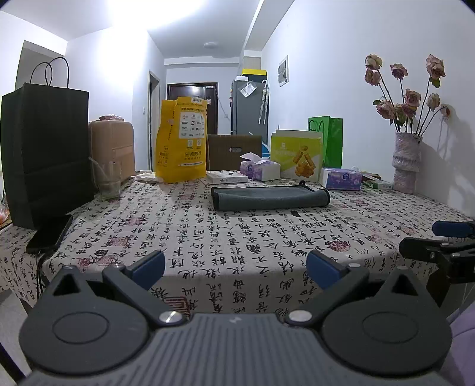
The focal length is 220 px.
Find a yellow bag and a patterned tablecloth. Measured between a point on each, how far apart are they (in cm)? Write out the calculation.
Yellow bag: pixel (183, 147), depth ≈ 74.5 cm
Patterned tablecloth: pixel (237, 237), depth ≈ 37.3 cm
Difference across the image ≈ 30.8 cm
Depth difference = 74.5 - 37.3 = 37.2 cm
Straight-line distance = √(difference across the image² + depth difference²) = √(30.8² + 37.2²) = 48.3 cm
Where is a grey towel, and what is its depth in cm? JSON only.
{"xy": [270, 198], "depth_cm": 51.1}
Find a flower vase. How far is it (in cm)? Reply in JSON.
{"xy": [407, 166], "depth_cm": 66.2}
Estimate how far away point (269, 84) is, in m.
3.158
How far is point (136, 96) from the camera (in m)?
2.758
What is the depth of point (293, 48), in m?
2.001
